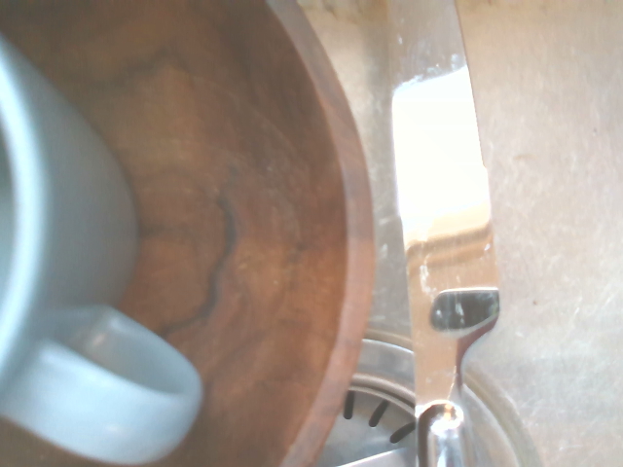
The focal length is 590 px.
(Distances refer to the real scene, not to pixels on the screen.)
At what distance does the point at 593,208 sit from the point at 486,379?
63 millimetres

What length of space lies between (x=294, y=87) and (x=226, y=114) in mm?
35

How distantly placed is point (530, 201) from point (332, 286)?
0.084m

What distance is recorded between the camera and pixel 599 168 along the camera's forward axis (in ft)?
0.610

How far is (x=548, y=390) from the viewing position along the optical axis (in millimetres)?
188

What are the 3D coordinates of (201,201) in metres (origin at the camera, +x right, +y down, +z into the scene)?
(-0.033, -0.010, 0.179)

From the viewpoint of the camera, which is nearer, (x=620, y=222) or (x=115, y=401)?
(x=115, y=401)

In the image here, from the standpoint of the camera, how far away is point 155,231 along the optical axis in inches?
7.11

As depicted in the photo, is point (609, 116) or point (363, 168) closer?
point (363, 168)

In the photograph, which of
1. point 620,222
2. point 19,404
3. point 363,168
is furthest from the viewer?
point 620,222

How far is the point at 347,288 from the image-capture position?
132 millimetres

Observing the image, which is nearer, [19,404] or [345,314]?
[19,404]

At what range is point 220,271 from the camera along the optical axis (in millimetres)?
179

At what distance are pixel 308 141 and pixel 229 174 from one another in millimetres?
39

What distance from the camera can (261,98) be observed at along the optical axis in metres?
0.151

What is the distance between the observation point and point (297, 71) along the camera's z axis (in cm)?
13.0

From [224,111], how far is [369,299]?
69mm

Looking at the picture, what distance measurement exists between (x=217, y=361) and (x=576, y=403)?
0.370 ft

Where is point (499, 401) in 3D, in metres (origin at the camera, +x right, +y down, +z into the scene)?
(0.060, 0.053, 0.188)

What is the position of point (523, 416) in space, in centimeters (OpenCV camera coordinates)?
(6.7, 5.8, 18.8)

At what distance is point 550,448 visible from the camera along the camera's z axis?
0.188 meters

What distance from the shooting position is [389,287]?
0.620ft

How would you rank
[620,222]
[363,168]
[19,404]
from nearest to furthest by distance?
[19,404]
[363,168]
[620,222]
